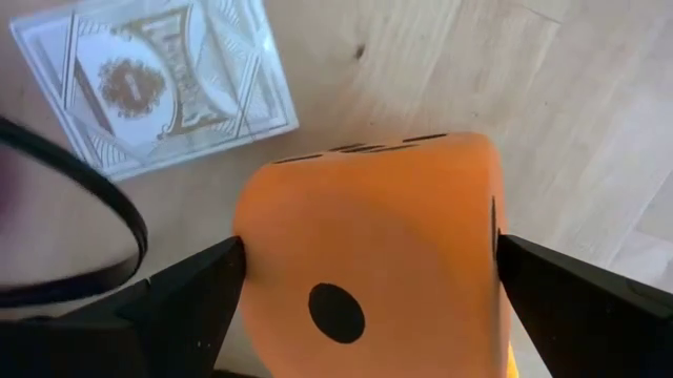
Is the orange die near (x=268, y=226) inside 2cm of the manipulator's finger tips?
No.
